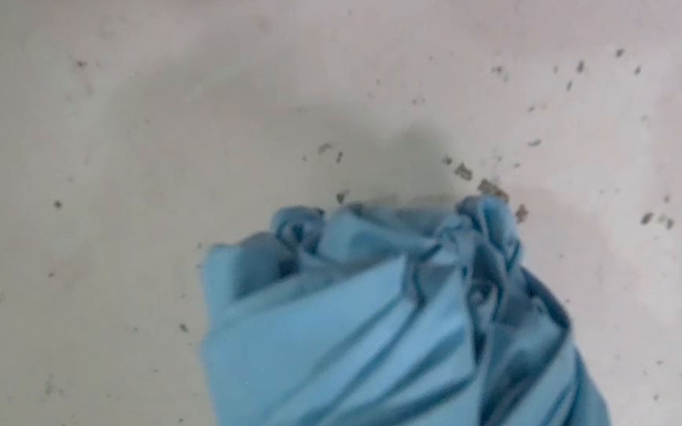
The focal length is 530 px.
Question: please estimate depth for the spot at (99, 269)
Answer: From where the picture was taken, the spot at (99, 269) is about 107 millimeters away.

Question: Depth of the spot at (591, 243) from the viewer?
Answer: The camera's distance to the spot at (591, 243) comes out to 97 millimeters.

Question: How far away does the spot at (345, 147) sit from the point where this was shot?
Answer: From the viewpoint of this photo, the spot at (345, 147) is 102 millimeters away.

